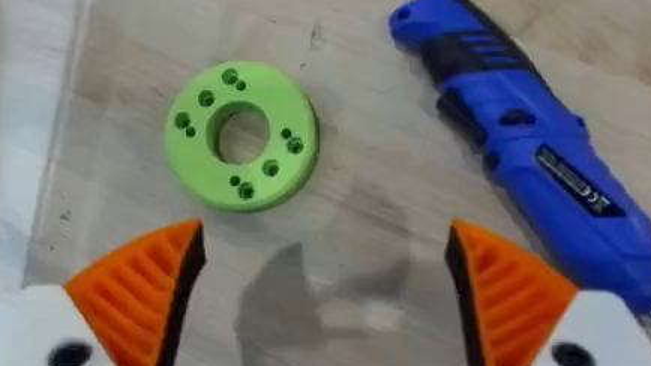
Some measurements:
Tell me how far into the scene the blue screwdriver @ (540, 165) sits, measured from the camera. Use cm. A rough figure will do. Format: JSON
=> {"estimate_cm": 28}
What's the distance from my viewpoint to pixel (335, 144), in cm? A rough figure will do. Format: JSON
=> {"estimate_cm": 33}
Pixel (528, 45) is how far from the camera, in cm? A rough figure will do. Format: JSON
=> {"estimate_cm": 33}
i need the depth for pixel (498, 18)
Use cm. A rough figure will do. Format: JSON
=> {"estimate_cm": 33}
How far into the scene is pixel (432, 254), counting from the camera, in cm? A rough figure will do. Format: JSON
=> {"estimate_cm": 32}
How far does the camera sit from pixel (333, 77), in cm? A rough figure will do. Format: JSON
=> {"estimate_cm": 34}
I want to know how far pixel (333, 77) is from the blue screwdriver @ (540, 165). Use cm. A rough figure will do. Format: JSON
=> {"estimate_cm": 13}
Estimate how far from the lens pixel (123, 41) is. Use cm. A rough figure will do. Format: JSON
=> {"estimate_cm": 35}
